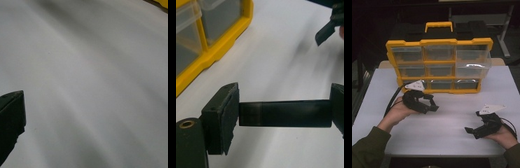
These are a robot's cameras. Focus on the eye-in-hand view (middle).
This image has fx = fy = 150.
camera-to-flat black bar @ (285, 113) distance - 3 in
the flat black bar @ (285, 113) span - 2 in
